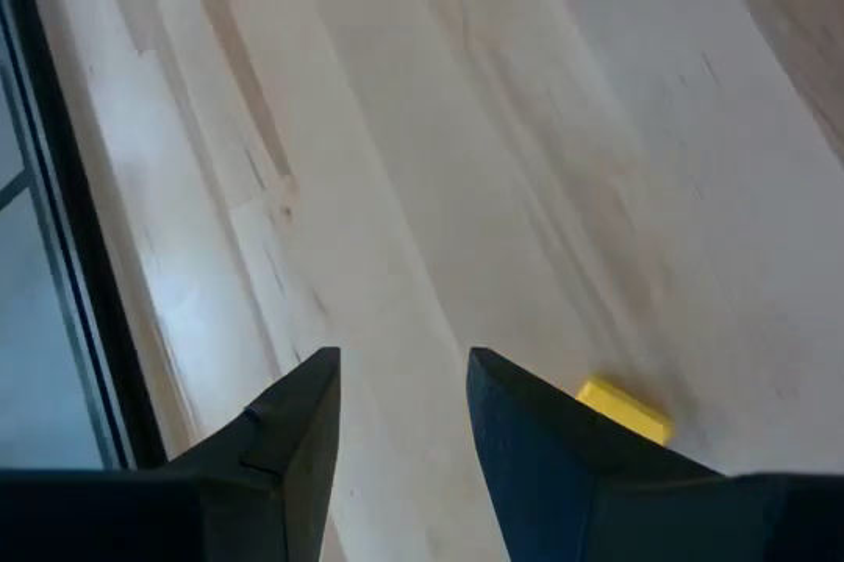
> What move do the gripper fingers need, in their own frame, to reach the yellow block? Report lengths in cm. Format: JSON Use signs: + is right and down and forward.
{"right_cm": 8, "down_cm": 4, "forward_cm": 5}
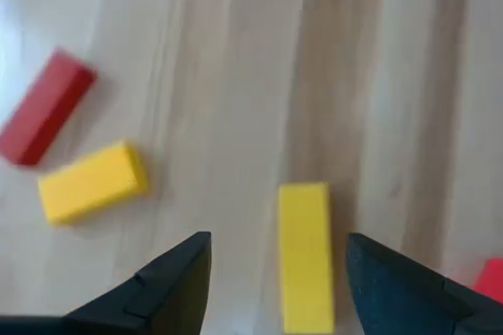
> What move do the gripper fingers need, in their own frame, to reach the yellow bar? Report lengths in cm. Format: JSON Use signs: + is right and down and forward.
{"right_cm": 2, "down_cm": 3, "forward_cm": 5}
